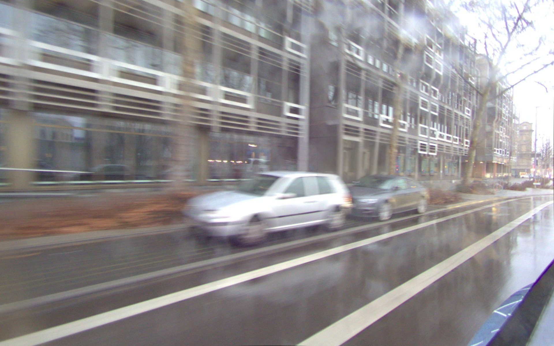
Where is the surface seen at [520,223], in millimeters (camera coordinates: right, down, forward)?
(7482, 1573, 8683)

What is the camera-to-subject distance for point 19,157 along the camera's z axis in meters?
10.6

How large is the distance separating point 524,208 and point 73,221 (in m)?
16.8

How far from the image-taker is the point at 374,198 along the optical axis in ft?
28.5

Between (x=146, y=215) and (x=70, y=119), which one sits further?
(x=70, y=119)

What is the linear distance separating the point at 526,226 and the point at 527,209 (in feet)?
17.7

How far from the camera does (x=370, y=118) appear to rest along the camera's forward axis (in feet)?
73.5

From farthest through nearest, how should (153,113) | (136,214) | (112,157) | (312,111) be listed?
(112,157) > (312,111) > (153,113) > (136,214)

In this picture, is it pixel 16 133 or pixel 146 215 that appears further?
pixel 16 133

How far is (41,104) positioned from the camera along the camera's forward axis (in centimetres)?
1089

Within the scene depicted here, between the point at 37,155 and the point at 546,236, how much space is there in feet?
53.5

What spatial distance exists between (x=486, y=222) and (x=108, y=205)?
10332 millimetres

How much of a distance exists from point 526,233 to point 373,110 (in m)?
17.1

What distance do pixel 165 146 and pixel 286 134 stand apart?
1341 cm

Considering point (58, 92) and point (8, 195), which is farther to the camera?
point (58, 92)

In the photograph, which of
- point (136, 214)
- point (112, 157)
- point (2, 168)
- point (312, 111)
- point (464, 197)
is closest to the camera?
point (136, 214)

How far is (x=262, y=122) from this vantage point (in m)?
18.2

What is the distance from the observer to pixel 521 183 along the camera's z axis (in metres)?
27.7

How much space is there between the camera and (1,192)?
9962 mm

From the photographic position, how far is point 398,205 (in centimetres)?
935

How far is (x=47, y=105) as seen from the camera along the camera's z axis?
11009 mm

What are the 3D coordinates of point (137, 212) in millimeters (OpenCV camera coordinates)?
(-3231, 967, 6808)

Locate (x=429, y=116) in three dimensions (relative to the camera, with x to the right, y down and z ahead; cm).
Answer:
(1529, -502, 2809)
